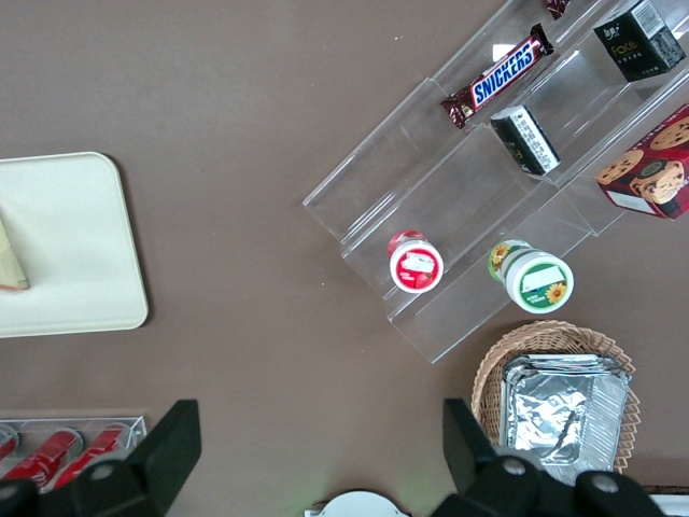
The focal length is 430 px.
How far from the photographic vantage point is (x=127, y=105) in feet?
1.85

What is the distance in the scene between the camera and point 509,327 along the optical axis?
0.64m

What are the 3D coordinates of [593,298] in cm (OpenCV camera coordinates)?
(35.0, 6.3, 61.9)

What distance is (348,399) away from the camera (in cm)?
67.1

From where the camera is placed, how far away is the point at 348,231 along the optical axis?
59.6cm

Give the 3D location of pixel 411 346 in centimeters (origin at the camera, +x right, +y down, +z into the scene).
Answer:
(9.2, 13.8, 64.6)

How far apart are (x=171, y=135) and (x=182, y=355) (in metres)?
0.33

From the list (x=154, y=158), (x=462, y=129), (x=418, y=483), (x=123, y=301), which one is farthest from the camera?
(x=418, y=483)

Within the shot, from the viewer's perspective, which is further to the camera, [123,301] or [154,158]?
[123,301]

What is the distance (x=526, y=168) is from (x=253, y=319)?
425 millimetres

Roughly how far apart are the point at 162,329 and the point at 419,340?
386 mm

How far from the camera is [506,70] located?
460 millimetres

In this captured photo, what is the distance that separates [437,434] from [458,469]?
24.21 inches

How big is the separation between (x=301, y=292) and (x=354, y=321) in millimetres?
90

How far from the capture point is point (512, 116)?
1.369 ft

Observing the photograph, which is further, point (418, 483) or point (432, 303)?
point (418, 483)

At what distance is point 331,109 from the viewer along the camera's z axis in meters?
0.56

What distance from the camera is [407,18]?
529 mm

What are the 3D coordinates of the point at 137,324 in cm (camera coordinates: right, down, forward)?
(-31.8, 10.3, 63.8)

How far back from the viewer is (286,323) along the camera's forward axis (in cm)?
64.0

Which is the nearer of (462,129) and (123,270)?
(462,129)

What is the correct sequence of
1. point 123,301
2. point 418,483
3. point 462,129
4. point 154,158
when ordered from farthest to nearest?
point 418,483 > point 123,301 > point 154,158 > point 462,129

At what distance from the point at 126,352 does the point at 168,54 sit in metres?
0.44
